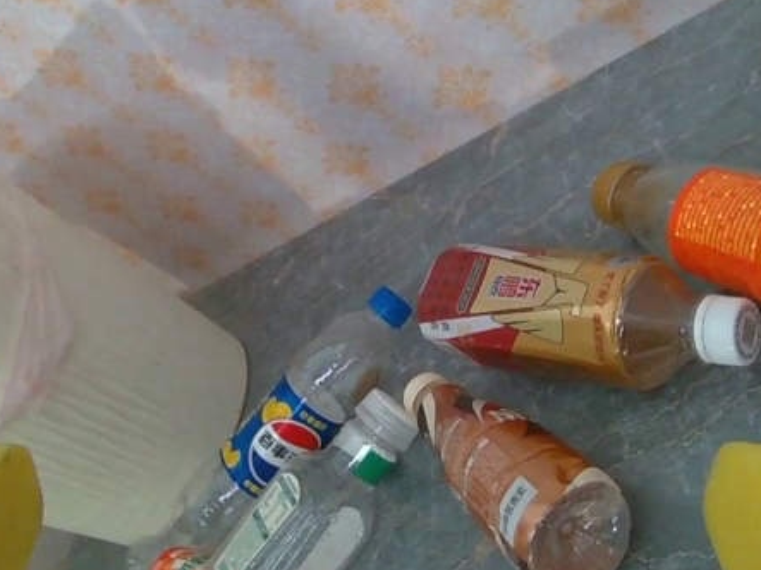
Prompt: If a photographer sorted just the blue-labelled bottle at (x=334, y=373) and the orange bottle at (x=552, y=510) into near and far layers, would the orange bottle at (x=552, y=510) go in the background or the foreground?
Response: The foreground.

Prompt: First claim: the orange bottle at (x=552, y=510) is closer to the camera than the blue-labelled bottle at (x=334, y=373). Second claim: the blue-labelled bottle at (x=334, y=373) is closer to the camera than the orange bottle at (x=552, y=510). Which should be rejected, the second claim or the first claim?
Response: The second claim.

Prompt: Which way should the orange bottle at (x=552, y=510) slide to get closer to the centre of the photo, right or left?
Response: Left.

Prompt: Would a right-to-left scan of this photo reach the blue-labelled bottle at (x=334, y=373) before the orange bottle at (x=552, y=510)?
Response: No.

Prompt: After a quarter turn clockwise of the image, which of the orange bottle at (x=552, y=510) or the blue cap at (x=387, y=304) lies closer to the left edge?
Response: The orange bottle.

